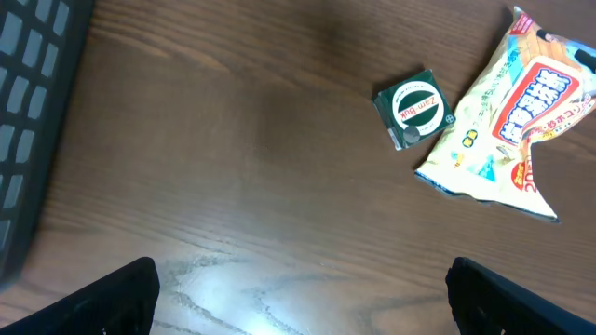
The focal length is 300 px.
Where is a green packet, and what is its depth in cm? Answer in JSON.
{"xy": [411, 103], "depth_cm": 30.6}
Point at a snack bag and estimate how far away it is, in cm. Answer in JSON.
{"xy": [528, 99], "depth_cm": 28.4}
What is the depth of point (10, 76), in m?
0.21
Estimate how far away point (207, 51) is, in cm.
31.0
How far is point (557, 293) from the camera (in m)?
0.34
